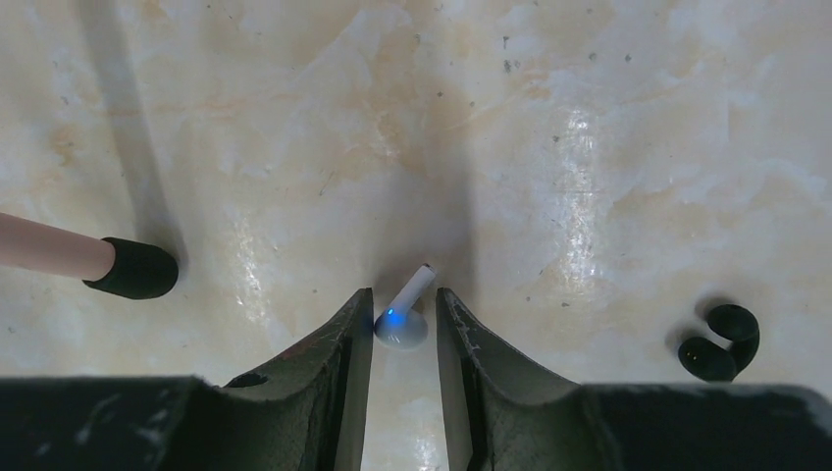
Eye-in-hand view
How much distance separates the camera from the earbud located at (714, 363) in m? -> 0.134 m
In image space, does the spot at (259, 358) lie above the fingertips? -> no
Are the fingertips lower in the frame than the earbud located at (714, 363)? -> no
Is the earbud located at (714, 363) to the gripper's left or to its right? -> right
